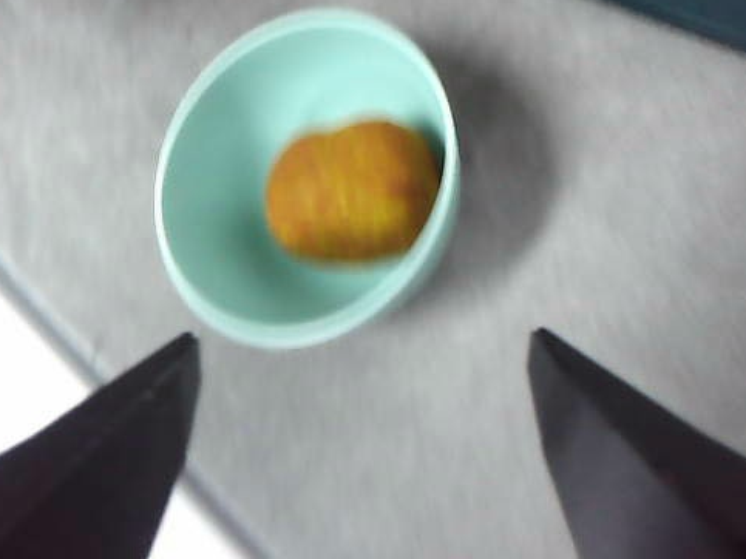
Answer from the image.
Q1. is the bowl at x=203, y=220 left of the jaws
A1. yes

Q2. how much further forward from the gripper tips to the bowl at x=203, y=220
No need to be exact.
A2. about 15 centimeters

Q3. How much reach is still needed along the approach axis to get level with the golden oval fruit at x=352, y=190? No need to be exact.
A3. about 12 centimeters

Q4. Is the closest approach of the TCP's axis to the golden oval fruit at x=352, y=190 within 3 centimeters?
A4. yes

